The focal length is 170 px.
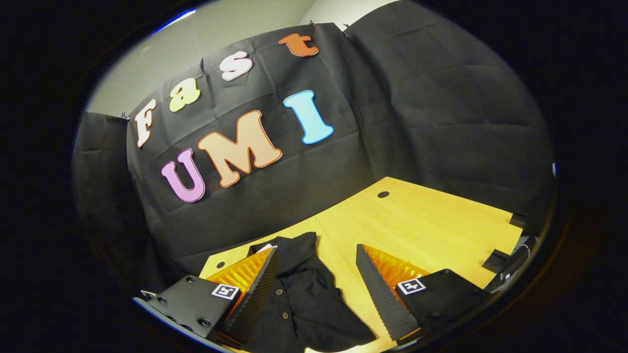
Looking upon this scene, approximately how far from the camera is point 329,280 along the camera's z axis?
328 mm

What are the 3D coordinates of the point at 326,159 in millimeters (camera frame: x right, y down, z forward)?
(60, -95, 777)

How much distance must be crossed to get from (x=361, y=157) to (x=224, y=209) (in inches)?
29.63

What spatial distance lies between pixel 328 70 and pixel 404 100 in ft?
1.463

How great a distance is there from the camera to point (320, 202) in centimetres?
80.6

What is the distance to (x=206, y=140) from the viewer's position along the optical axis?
0.666 metres

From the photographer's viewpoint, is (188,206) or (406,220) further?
(188,206)

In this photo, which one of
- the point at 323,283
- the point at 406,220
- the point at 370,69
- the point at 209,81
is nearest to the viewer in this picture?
the point at 323,283

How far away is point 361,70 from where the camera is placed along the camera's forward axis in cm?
72.8

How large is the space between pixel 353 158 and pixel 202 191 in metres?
0.788

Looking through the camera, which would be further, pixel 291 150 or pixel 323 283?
pixel 291 150

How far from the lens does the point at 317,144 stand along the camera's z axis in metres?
0.767

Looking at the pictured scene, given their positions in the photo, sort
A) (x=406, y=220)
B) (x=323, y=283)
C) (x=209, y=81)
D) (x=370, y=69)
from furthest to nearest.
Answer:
(x=370, y=69) → (x=209, y=81) → (x=406, y=220) → (x=323, y=283)

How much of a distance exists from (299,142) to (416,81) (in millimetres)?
719

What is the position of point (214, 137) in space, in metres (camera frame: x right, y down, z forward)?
(-0.472, -0.225, 0.673)

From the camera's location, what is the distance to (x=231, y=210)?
755 mm

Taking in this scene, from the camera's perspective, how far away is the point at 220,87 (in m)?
0.647

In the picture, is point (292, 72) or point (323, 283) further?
point (292, 72)

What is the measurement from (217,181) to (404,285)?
845 millimetres

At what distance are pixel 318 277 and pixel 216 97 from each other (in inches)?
37.93

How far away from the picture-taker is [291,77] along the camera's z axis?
70.0cm

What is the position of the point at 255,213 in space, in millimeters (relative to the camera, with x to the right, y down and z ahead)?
(-294, 206, 780)

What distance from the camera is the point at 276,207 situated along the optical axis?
79.1 centimetres
